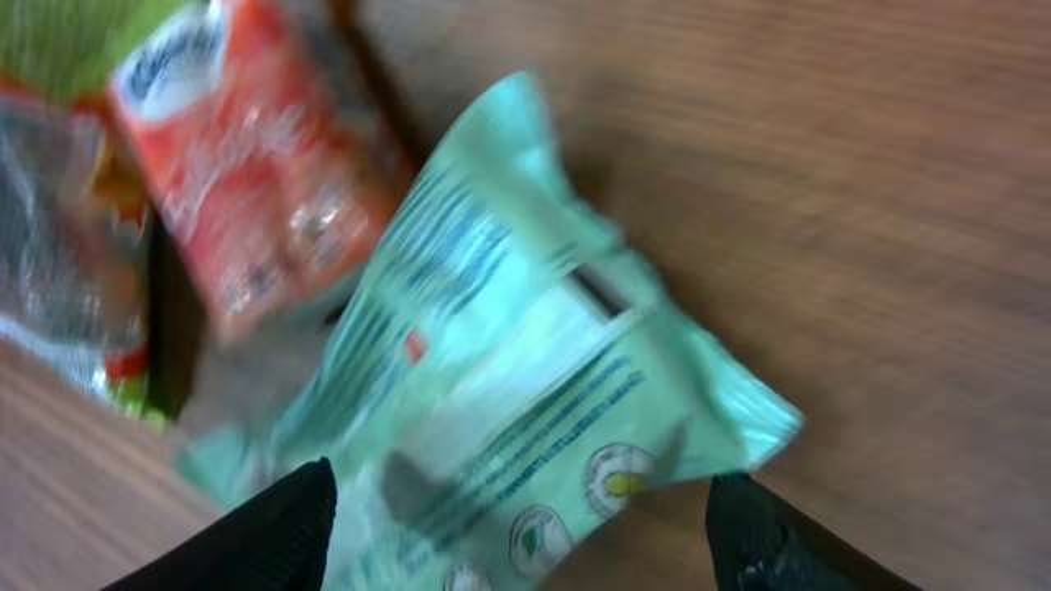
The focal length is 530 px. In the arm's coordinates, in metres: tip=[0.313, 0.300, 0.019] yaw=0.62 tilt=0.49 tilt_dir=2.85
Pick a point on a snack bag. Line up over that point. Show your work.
Snack bag: at (279, 191)
Spot straight below the gripper: (519, 490)
Offset right in the picture ≈ -0.049 m
Offset up in the picture ≈ 0.055 m
Picture right, in the arm's axes = (cos(yaw), sin(yaw)) = (cos(0.62), sin(0.62)) = (0.814, 0.581)
Picture up, in the arm's axes = (-sin(yaw), cos(yaw)) = (-0.581, 0.814)
Move = offset right * picture right + offset up * picture up = -0.049 * (0.814, 0.581) + 0.055 * (-0.581, 0.814) = (-0.072, 0.016) m
Target = tip + move = (0.313, 0.300) + (-0.072, 0.016) = (0.241, 0.316) m
Length of the move = sqrt((-0.072)^2 + 0.016^2) = 0.074 m
Already lined up (within 0.02 m)? 0.074 >= 0.02, so no
